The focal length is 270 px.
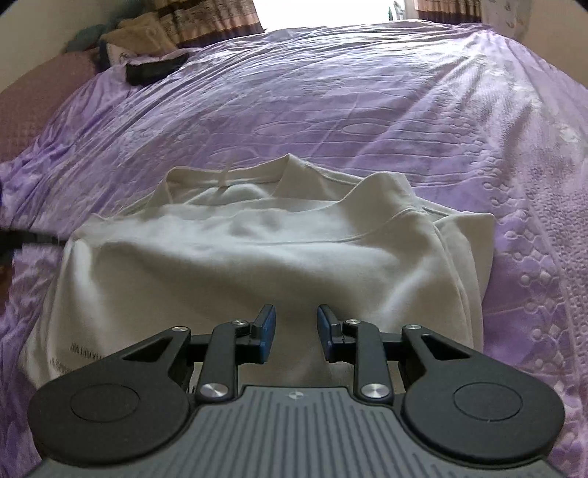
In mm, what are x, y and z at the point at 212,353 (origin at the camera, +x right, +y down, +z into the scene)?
(-25, 31, 72)

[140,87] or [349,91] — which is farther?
[140,87]

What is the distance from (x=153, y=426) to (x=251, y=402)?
0.023 meters

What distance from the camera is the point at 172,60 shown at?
0.954 meters

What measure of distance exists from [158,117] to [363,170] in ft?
1.767

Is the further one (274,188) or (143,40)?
(143,40)

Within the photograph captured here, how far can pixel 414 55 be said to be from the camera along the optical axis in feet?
1.657

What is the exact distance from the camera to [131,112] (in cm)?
67.1

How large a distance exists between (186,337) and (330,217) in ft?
0.453

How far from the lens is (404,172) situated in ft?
0.858

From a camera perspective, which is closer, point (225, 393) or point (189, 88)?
point (225, 393)

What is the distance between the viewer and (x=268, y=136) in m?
0.355

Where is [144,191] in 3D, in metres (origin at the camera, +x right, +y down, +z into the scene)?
(-0.233, -0.085, 0.357)

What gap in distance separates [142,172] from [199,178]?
17.0 centimetres

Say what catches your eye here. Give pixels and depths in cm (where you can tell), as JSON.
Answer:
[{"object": "cream-white shirt", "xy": [235, 265]}, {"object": "brownish cover", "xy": [33, 99]}, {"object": "purple bedspread", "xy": [331, 103], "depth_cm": 38.2}, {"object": "dark strap", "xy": [33, 239]}]

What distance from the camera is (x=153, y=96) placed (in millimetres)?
704

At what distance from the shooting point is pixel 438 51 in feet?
1.730

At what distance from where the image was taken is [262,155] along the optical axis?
0.331 metres
